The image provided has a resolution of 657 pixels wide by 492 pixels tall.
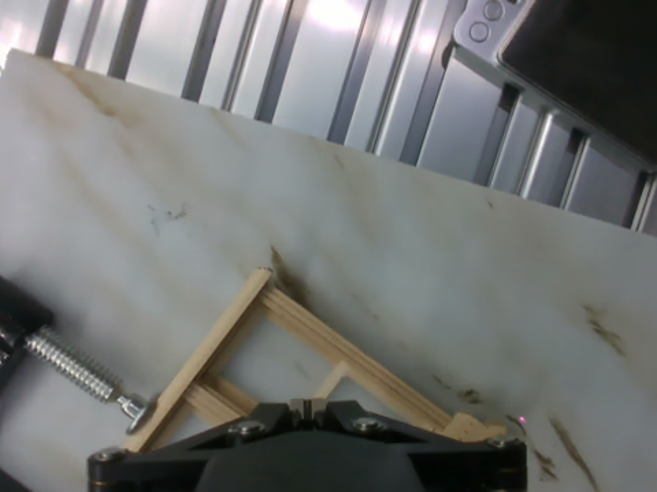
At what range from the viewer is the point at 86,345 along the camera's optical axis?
32.9cm

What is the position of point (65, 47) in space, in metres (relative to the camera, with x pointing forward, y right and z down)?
(0.323, -0.138, -0.105)

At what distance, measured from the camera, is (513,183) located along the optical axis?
327mm

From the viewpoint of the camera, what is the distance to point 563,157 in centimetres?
32.6

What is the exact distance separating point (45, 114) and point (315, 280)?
0.547ft

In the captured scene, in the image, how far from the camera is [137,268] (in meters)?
0.327

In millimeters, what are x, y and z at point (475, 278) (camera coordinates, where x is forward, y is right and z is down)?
(327, 77, 17)

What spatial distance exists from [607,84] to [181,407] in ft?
0.901

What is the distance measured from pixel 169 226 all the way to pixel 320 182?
0.084 m

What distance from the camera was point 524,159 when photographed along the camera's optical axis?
32.7 centimetres

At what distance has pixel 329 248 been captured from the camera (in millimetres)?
327

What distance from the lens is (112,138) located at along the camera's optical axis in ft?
1.063

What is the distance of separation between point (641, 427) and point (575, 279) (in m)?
0.086

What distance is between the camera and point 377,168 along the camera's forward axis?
325 millimetres

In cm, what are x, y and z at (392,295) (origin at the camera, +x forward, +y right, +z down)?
(32.8, 3.4, 2.6)

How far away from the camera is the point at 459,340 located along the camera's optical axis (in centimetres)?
32.9

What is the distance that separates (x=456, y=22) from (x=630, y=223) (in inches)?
5.47
